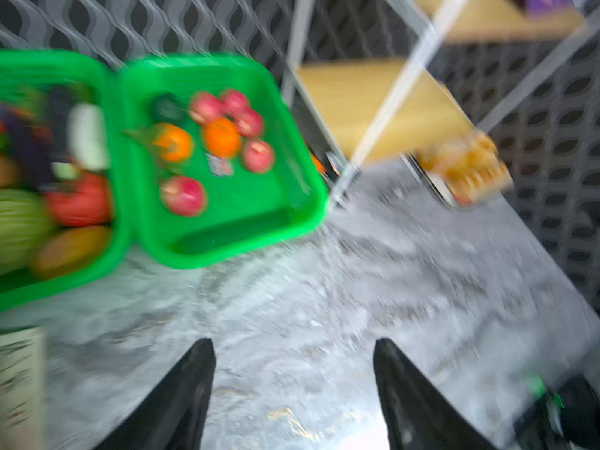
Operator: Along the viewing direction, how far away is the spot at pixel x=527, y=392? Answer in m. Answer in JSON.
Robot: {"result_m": 0.447}
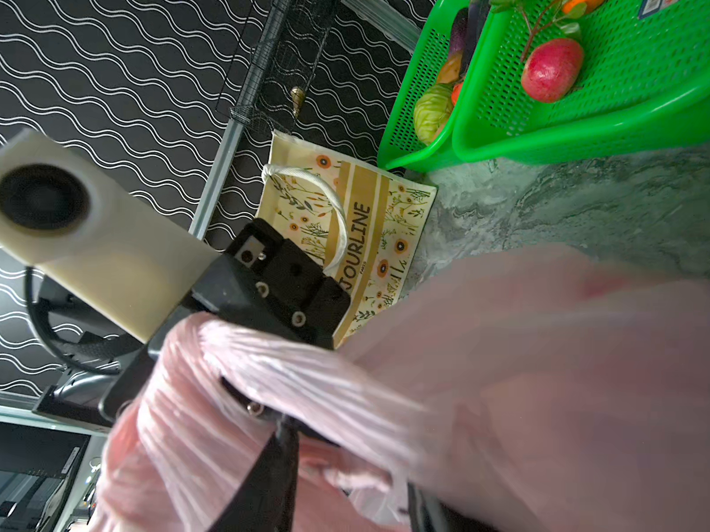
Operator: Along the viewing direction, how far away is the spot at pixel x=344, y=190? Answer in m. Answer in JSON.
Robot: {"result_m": 0.514}
